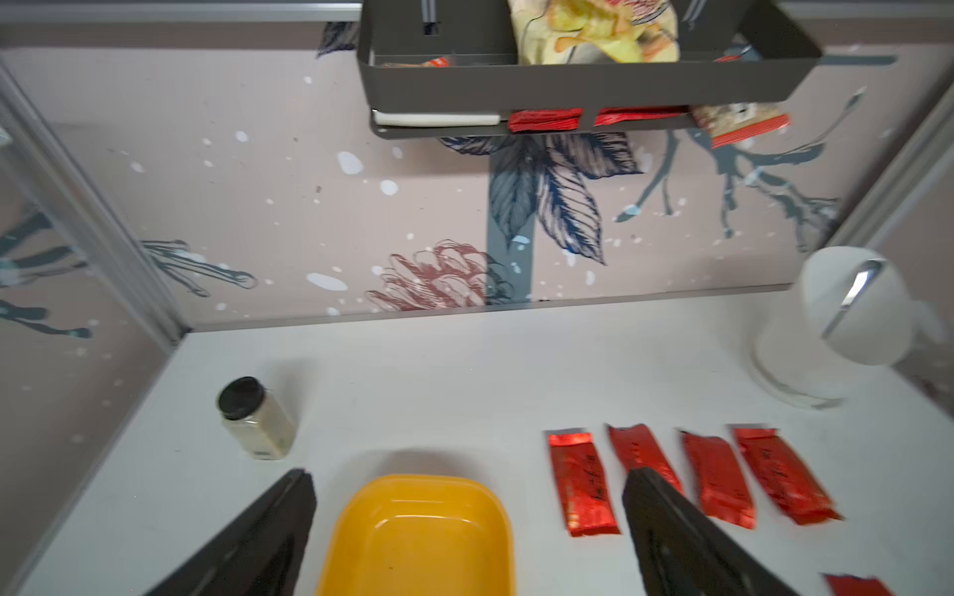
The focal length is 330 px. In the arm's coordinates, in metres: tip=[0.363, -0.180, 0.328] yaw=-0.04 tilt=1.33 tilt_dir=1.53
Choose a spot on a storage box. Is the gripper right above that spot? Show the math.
Storage box: at (418, 536)
Spot straight below the gripper: below the image
Offset right in the image ≈ -0.050 m
Offset up in the image ≈ 0.069 m
Image right, in the arm's axes = (cos(yaw), sin(yaw)) = (cos(-0.04), sin(-0.04)) = (0.999, -0.040)
Image up, in the arm's axes = (-sin(yaw), cos(yaw)) = (0.040, 0.999)
Move = offset right × image right + offset up × image up = -0.050 × (0.999, -0.040) + 0.069 × (0.040, 0.999) = (-0.047, 0.071) m
Goal = tip + move = (0.363, -0.180) + (-0.047, 0.071) = (0.316, -0.109) m
Distance to move = √((-0.047)² + 0.071²) = 0.085 m
Lined up (within 0.02 m)? 0.085 ≥ 0.02, so no
